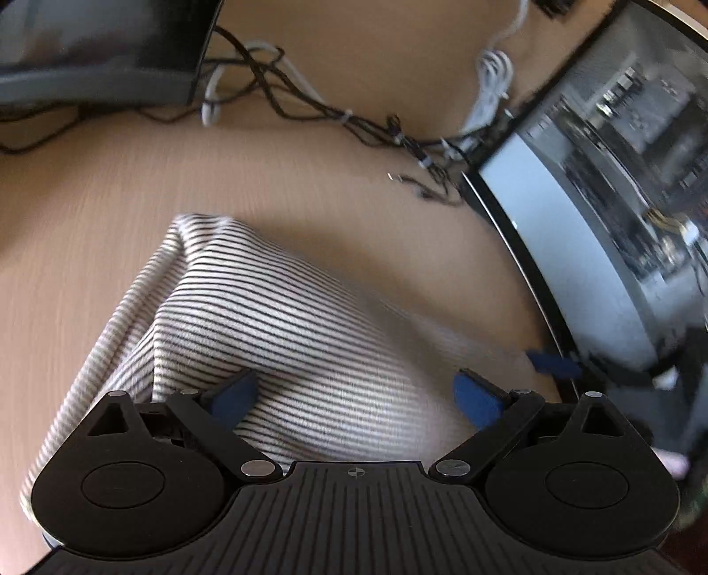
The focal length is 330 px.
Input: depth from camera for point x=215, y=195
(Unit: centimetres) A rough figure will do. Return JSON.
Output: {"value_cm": 22}
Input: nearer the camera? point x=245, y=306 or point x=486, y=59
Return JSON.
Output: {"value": "point x=245, y=306"}
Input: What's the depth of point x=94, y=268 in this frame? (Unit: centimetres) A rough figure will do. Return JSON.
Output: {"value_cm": 14}
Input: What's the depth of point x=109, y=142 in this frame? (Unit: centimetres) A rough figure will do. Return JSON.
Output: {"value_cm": 19}
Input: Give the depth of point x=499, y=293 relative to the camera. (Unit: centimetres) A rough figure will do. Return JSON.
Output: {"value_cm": 34}
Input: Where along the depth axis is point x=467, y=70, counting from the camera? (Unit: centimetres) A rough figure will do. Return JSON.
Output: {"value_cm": 35}
